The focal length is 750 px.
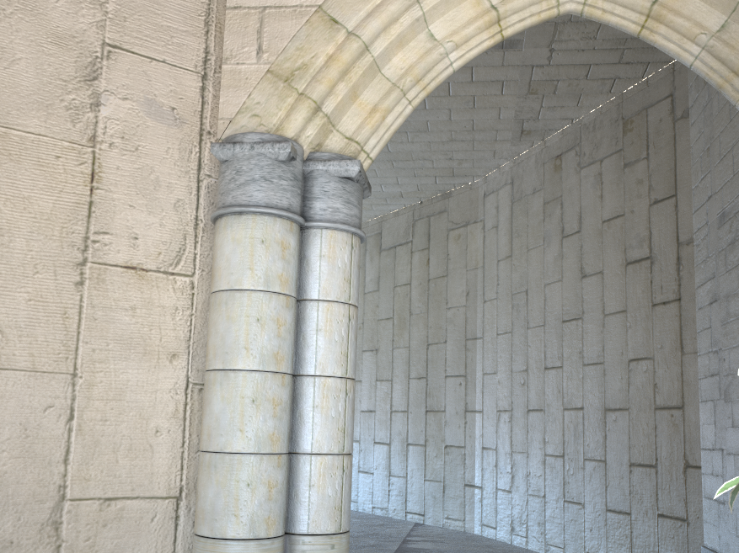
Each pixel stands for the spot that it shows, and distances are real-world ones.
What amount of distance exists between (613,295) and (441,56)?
322 centimetres

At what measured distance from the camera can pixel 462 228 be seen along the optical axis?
7.42m

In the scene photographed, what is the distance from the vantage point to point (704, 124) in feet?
14.4

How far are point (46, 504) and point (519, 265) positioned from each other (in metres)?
4.96

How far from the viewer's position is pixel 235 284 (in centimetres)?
217

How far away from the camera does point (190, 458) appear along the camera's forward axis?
2.27 m

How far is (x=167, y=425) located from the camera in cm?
225

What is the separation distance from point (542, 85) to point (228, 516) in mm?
4170

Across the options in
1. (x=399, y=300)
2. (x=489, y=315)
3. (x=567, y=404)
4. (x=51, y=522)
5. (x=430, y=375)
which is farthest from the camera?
(x=399, y=300)

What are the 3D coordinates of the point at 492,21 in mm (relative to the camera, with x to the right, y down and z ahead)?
(402, -832, 2472)

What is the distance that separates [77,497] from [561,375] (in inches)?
168

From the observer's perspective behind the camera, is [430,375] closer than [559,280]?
No

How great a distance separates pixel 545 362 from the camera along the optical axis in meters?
5.89

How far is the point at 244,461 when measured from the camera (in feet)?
6.77

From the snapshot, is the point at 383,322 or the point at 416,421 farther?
the point at 383,322

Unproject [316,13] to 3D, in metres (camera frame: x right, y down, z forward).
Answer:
(-0.17, -0.82, 2.38)

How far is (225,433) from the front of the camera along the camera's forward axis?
2.08 m

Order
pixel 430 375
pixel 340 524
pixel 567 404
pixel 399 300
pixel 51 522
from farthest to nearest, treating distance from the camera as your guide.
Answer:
pixel 399 300, pixel 430 375, pixel 567 404, pixel 340 524, pixel 51 522

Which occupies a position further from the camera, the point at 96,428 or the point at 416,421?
the point at 416,421

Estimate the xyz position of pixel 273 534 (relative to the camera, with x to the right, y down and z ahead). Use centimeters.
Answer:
(-27, 73, 207)

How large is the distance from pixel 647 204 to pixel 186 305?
364cm

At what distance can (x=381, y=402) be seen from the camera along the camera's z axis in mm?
8124

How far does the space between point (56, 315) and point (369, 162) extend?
1.07 meters
